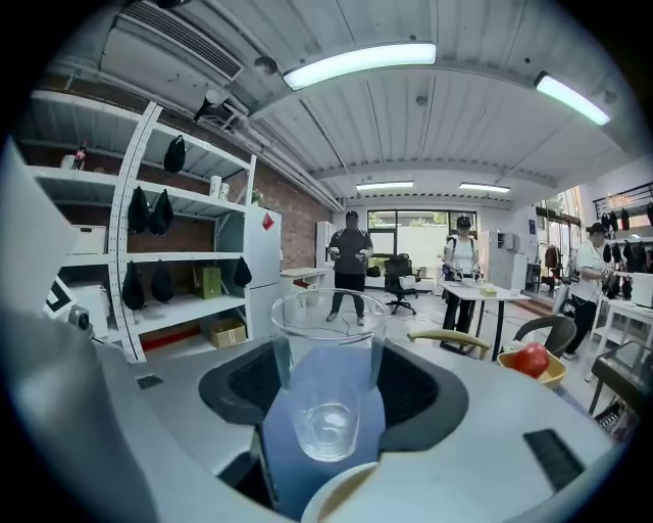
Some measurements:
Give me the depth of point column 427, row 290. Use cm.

Somewhere near 389 cm.

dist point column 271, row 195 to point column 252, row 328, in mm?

About 2084 mm apart.

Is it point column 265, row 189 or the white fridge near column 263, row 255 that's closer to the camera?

Going with the white fridge near column 263, row 255.

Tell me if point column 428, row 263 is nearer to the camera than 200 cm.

no

